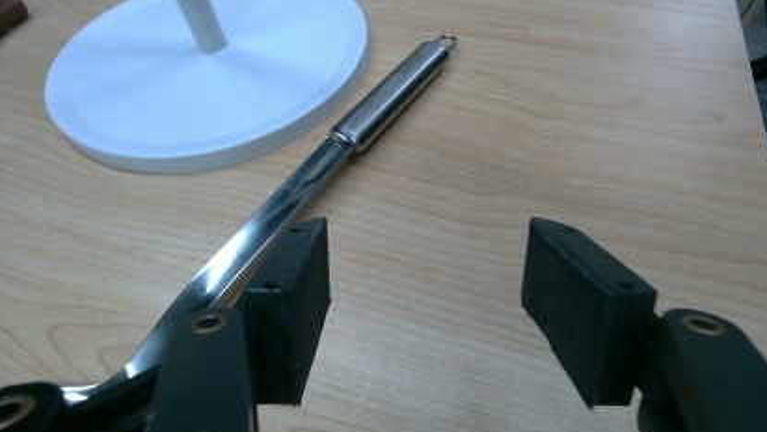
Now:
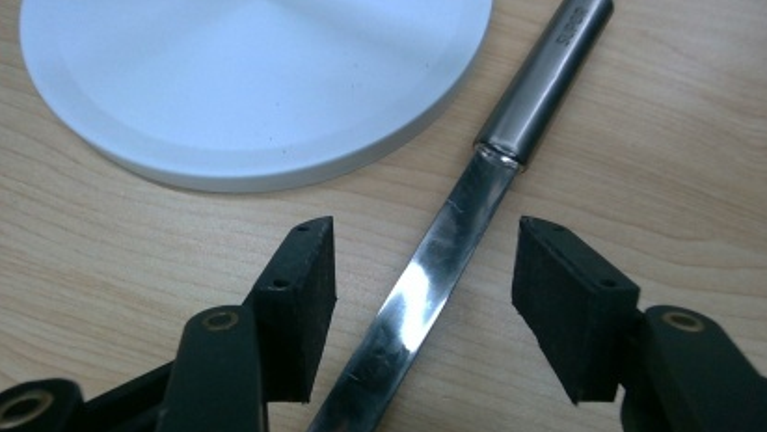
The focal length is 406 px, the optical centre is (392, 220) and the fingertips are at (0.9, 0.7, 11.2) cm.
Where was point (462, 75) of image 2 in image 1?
[333, 96]
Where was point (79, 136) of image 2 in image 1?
[70, 142]
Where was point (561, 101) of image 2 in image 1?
[400, 110]
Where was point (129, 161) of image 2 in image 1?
[103, 152]
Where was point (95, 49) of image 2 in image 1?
[94, 90]
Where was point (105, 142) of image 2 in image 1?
[86, 141]
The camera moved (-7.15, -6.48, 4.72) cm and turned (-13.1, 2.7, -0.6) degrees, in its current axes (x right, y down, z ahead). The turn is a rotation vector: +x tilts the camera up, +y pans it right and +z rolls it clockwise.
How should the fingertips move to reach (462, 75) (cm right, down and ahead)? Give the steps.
Match in image 1: (333, 96)
Lens distortion: small
Corrected for the turn = (333, 96) rotated by (13.1, -2.7, 0.6) degrees = (308, -18)
Parallax in x = 308 - 462 = -154 px
Pixels from centre = 308 - 392 = -84 px
Depth = (focal length × move right - pixels from centre × move ahead) / parallax = (406 × (-7.15) - (-84) × 4.72) / (-154) = (-2902.9 - (-396.48)) / (-154) = -2506.42 / (-154) = 16.3 cm
Right of the camera = (x - centre x) × depth / focal length = (462 - 392) × 16.3 / 406 = 2.8 cm
Down from the camera = (y - centre y) × depth / focal length = (75 - 220) × 16.3 / 406 = -5.8 cm
From the fingertips = (right, down, depth) - fingertips = (2.8, -5.8, 16.3) - (0.9, 0.7, 11.2) = (1.9, -6.5, 5.1) cm
Would the fingertips close on that exact spot? no
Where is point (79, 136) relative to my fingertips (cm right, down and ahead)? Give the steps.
Match in image 1: (70, 142)
Lens distortion: small
Corrected for the turn = (70, 142) rotated by (13.1, -2.7, 0.6) degrees = (12, 30)
Parallax in y = 30 - 136 = -106 px
Pixels from centre = 30 - 220 = -190 px
Depth = (focal length × move down - pixels from centre × move ahead) / parallax = (406 × (-6.48) - (-190) × 4.72) / (-106) = (-2630.88 - (-896.8)) / (-106) = -1734.08 / (-106) = 16.4 cm
Right of the camera = (x - centre x) × depth / focal length = (79 - 392) × 16.4 / 406 = -12.6 cm
Down from the camera = (y - centre y) × depth / focal length = (136 - 220) × 16.4 / 406 = -3.4 cm
From the fingertips = (right, down, depth) - fingertips = (-12.6, -3.4, 16.4) - (0.9, 0.7, 11.2) = (-13.5, -4.1, 5.2) cm
Would the fingertips close on that exact spot? no
